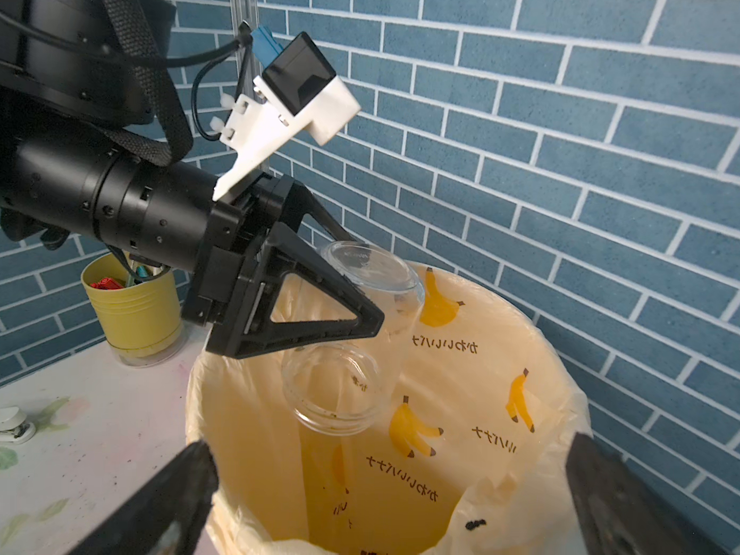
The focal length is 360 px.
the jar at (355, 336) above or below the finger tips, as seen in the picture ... above
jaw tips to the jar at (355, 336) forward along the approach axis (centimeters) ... 9.4
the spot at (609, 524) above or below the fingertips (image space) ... below
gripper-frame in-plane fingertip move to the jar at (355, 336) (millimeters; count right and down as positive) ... (-15, 42)
